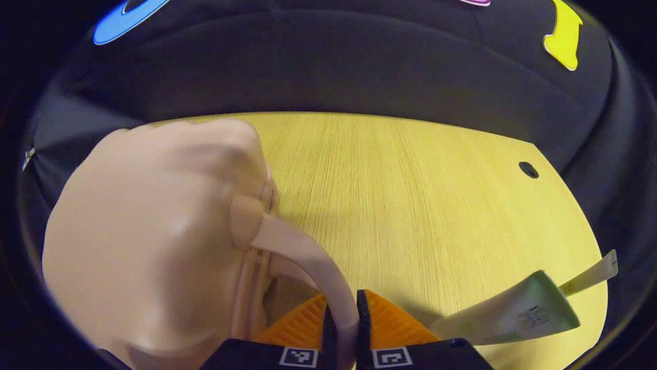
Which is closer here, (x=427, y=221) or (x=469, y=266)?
(x=469, y=266)

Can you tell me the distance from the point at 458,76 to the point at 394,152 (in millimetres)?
206

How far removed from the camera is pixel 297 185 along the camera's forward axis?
294 mm

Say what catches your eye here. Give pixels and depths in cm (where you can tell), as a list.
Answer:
- small pale pink suitcase (150,244)
- wooden table (423,203): 27.3 cm

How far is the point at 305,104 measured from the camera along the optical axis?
40.5 centimetres

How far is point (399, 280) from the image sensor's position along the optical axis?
0.647ft

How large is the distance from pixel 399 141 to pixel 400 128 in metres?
0.051

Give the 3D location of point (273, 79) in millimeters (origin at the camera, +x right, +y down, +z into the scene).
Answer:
(-103, -218, 349)

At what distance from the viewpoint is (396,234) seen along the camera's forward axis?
0.238 m

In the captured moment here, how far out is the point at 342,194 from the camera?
284mm

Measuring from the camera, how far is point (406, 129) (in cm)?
40.4

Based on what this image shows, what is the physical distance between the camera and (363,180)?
11.91 inches

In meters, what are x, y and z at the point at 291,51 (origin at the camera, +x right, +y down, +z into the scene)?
(-0.066, -0.250, 0.296)

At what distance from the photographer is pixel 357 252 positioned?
0.223 m

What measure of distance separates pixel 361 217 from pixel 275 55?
0.325m

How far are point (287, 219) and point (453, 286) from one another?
8.33 inches

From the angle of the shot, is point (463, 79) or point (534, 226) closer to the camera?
point (534, 226)

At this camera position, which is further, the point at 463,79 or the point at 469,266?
the point at 463,79
